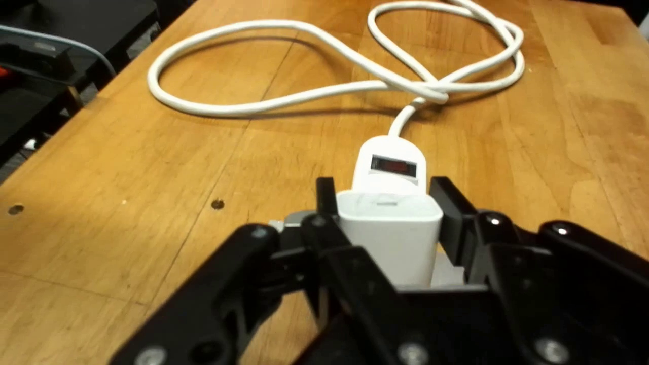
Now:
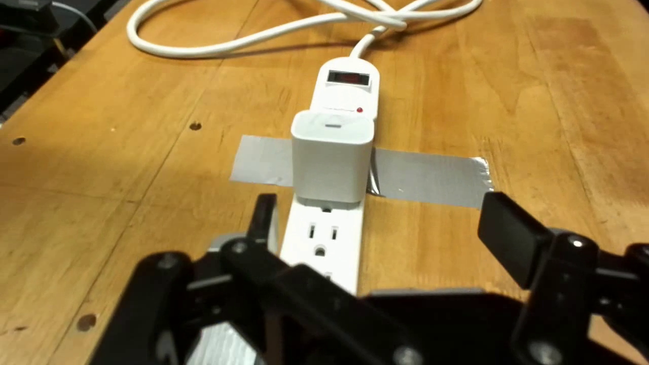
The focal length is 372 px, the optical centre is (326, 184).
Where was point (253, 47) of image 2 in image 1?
[284, 110]
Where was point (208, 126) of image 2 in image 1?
[232, 206]
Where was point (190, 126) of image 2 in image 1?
[212, 204]
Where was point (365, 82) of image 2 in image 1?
[412, 173]
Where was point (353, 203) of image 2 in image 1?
hidden
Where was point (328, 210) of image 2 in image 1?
hidden
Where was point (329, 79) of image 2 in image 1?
[373, 166]
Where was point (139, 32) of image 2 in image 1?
[160, 81]
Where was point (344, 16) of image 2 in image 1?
[384, 85]
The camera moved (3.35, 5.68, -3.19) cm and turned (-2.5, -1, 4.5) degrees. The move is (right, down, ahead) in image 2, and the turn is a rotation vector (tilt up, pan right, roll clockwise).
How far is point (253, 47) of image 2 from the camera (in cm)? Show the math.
Match in image 1: (284, 110)
Lens distortion: small
Corrected for the turn = (284, 110) rotated by (2.5, 1, -4.5) degrees = (284, 96)
Disparity in y = 96 − 47 = 49 px
Pixels from centre = 96 − 184 = -88 px
Depth = (focal length × move down − pixels from centre × move ahead) ÷ disparity = (372 × 5.68 − (-88) × (-3.19)) ÷ 49 = (2112.96 − 280.72) ÷ 49 = 1832.24 ÷ 49 = 37.4 cm
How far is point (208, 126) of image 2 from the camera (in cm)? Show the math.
Match in image 1: (232, 206)
Lens distortion: small
Corrected for the turn = (232, 206) rotated by (2.5, 1, -4.5) degrees = (240, 197)
Disparity in y = 197 − 126 = 71 px
Pixels from centre = 197 − 184 = 13 px
Depth = (focal length × move down − pixels from centre × move ahead) ÷ disparity = (372 × 5.68 − 13 × (-3.19)) ÷ 71 = (2112.96 − (-41.47)) ÷ 71 = 2154.43 ÷ 71 = 30.3 cm
